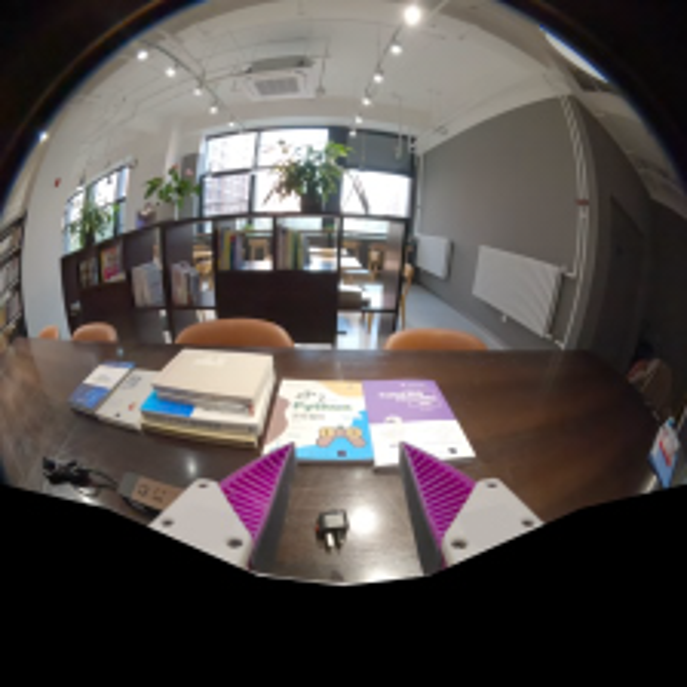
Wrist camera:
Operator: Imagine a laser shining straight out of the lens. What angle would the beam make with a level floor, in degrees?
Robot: 25°
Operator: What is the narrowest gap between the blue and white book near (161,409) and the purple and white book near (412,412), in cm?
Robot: 19 cm
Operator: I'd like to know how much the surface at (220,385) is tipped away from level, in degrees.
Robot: 3°
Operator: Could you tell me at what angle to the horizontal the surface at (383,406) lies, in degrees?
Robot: 1°
